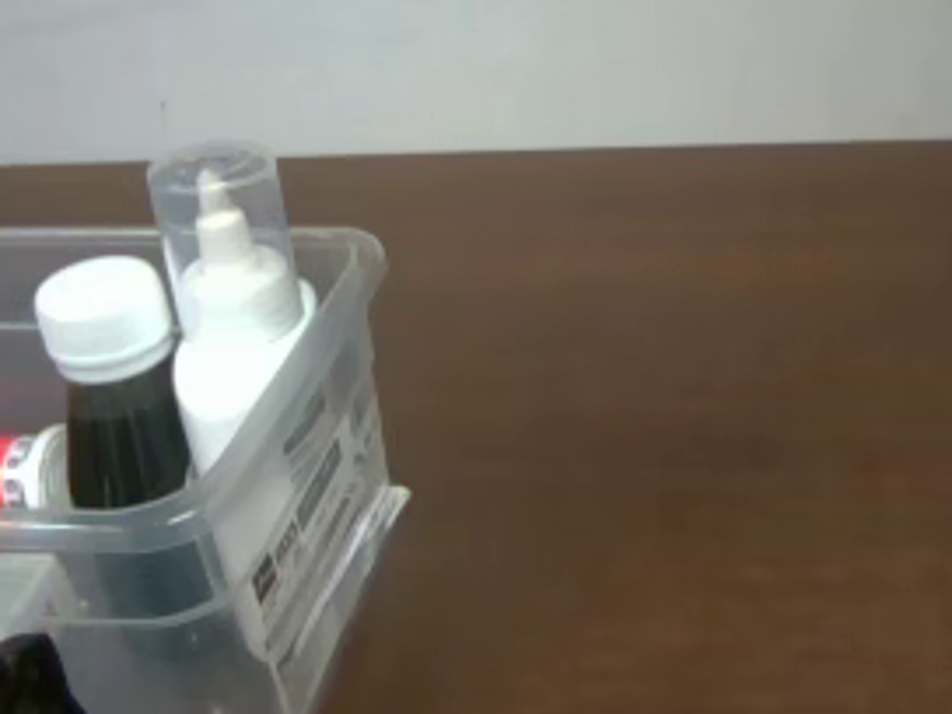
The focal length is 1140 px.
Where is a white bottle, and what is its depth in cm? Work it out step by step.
Pixel: (250, 302)
Opposite edges: (184, 320), (298, 336)
Size in pixels = √((298 - 184)² + (336 - 320)²) = 115 px
True size ≈ 2.7 cm
Depth = focal length × true size / size in pixels = 1140 × 2.7 / 115 = 26.8 cm
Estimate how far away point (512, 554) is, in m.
0.351
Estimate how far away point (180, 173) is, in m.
0.275
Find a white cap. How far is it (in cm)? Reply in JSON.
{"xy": [103, 299], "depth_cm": 27.4}
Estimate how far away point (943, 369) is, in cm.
41.8
